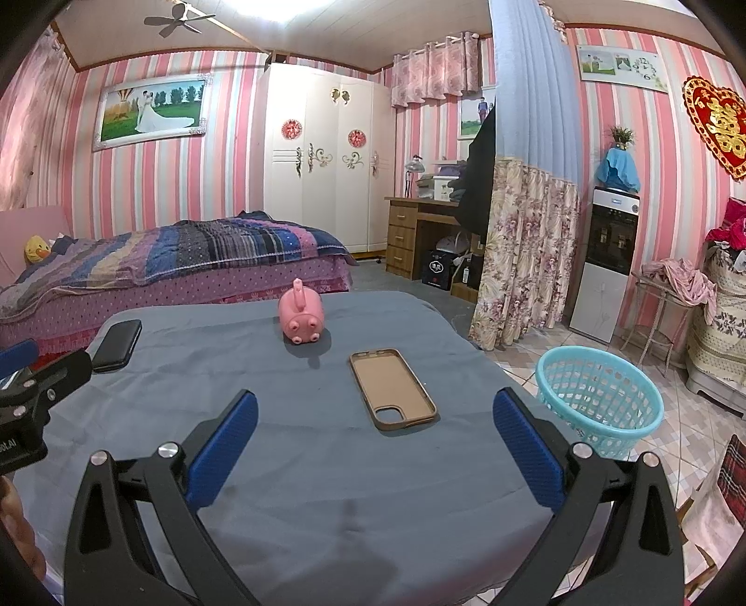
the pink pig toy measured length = 10.2 centimetres
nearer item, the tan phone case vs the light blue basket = the tan phone case
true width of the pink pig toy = 7.1 centimetres
